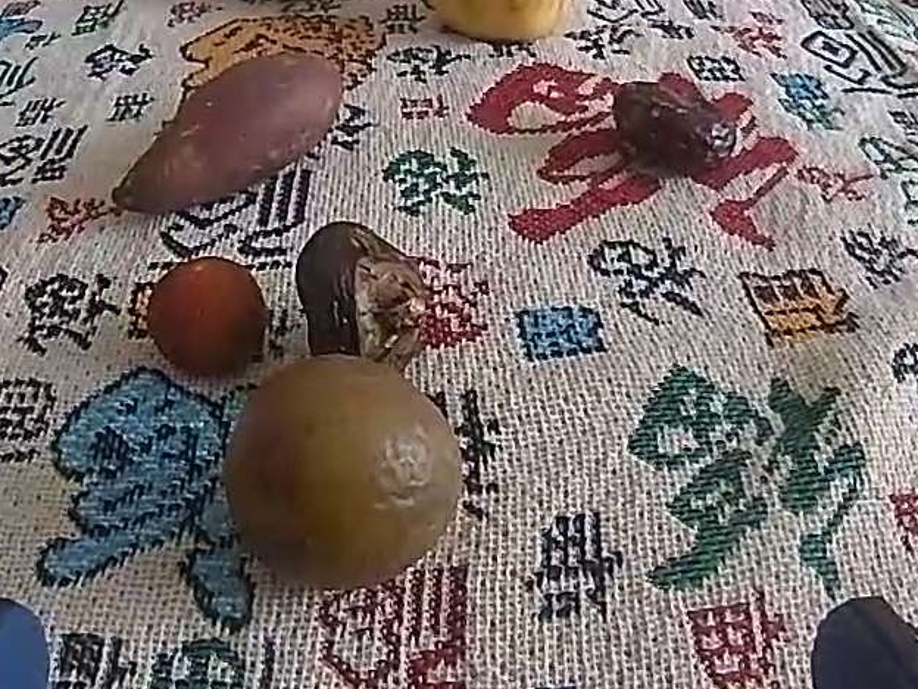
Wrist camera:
(1) Reading across the image the way English is read, which one comes earlier, the dark wrinkled fruit at (358, 293) or the dark date?
Solution: the dark wrinkled fruit
(2) If the photo were rotated 180 degrees, which side of the greenish-brown round fruit at (342, 471) would the dark date be on, right or left?
Solution: left
(3) If this photo were placed immediately to the left of another photo, would the sweet potato be closer to the join than to this photo's outer edge?
Solution: no
(4) In a nearest-first ordering of the greenish-brown round fruit at (342, 471) and the dark date by distance from the camera, would placing the dark date first be correct or wrong?
Solution: wrong
(5) If the camera panned left, would the sweet potato's distance from the centre of the view grow?
Solution: no
